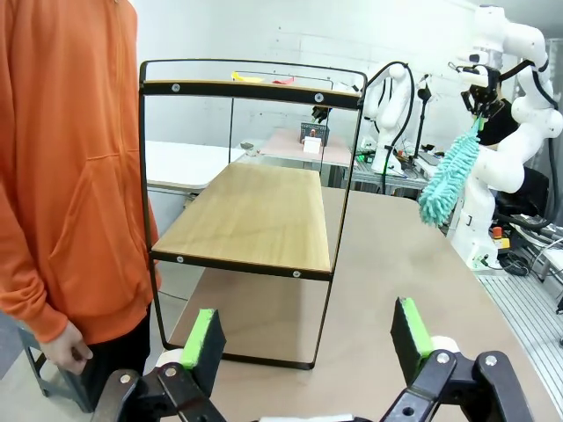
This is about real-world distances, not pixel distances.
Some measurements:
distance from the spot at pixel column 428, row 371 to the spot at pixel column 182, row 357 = 8.4 centimetres
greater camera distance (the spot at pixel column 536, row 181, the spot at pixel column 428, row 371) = the spot at pixel column 536, row 181
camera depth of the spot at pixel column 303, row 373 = 39.2 centimetres
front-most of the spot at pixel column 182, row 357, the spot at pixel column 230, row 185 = the spot at pixel column 182, row 357
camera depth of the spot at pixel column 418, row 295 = 57.1 centimetres
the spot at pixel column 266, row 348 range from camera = 43.0 centimetres
